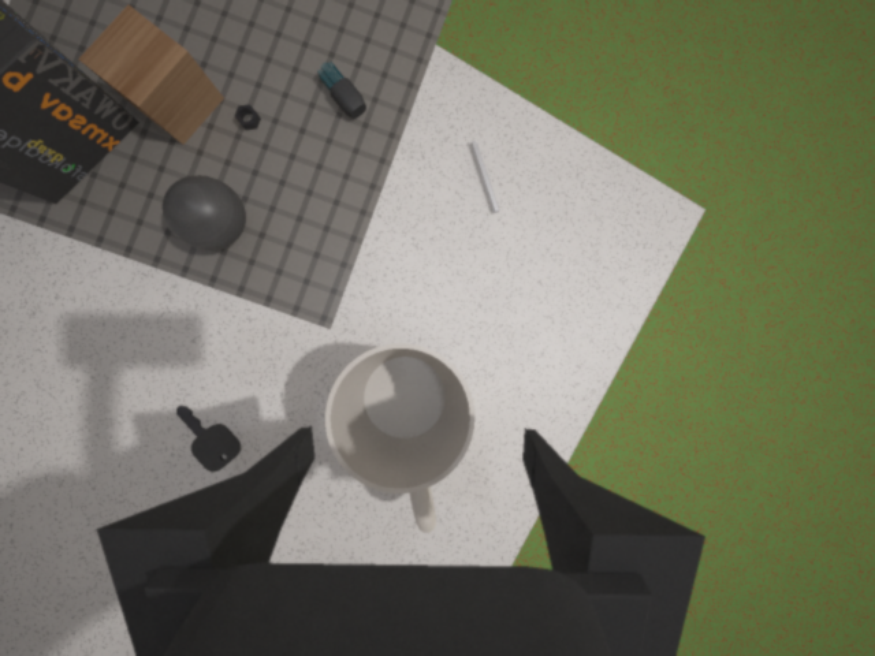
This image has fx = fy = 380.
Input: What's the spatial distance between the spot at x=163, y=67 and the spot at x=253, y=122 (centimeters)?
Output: 5
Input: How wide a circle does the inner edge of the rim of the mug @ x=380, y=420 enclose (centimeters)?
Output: 7
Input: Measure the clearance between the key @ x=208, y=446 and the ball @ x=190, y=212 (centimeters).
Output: 10
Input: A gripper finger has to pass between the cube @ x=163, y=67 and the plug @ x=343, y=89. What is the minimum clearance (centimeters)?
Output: 6
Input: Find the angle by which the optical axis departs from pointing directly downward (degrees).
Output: 4
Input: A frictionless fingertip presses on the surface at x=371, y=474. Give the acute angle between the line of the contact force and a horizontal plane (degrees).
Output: 4
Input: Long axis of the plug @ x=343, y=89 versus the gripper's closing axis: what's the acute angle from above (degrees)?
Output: 51
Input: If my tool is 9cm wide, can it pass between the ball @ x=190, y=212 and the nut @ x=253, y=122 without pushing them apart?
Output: No
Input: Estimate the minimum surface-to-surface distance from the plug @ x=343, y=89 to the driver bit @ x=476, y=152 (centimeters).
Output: 7
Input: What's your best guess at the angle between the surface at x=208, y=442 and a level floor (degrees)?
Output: 0
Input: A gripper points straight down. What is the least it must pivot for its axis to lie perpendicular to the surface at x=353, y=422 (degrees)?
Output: 84
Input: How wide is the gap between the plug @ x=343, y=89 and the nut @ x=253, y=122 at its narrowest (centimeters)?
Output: 5
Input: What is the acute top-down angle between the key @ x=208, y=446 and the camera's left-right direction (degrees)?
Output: 48
